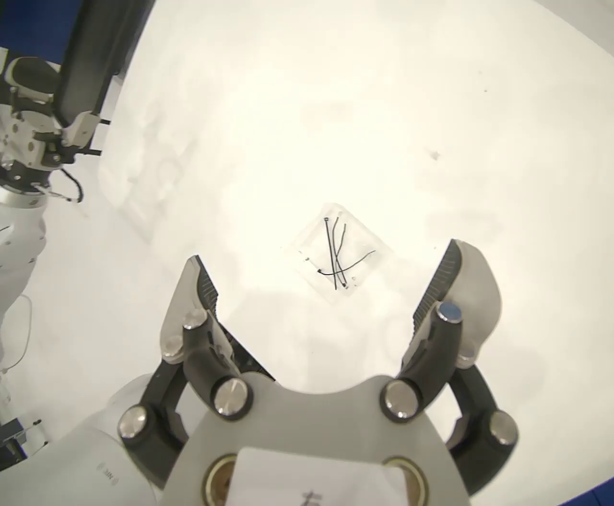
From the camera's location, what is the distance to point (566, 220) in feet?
0.72

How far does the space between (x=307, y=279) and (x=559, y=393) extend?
328 mm

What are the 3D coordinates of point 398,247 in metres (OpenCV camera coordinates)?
(0.104, 0.005, 0.281)

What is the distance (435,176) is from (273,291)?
266 millimetres

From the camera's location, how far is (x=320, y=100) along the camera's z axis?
284 millimetres

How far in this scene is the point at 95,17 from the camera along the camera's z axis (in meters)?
0.69

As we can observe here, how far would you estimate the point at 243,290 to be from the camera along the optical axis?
1.235 feet

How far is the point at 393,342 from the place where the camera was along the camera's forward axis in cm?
30.4

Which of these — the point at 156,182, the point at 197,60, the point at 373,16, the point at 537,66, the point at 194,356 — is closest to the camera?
the point at 194,356

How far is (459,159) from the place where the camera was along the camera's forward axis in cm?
24.3

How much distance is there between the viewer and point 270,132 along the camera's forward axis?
0.32 metres

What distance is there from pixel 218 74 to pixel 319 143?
0.20m

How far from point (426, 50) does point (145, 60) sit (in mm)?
455

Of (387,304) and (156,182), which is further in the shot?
(156,182)

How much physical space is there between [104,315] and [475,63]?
2.10m

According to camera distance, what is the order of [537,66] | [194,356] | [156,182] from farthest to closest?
[156,182], [537,66], [194,356]

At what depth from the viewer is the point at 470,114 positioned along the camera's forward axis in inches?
9.15

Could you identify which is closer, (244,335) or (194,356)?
(194,356)

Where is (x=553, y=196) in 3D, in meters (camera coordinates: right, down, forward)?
(0.238, -0.046, 0.220)

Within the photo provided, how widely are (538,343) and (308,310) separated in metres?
0.28

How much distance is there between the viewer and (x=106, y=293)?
54.63 inches

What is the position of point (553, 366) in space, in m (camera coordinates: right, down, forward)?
(0.270, 0.140, 0.243)

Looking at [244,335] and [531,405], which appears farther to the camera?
[244,335]
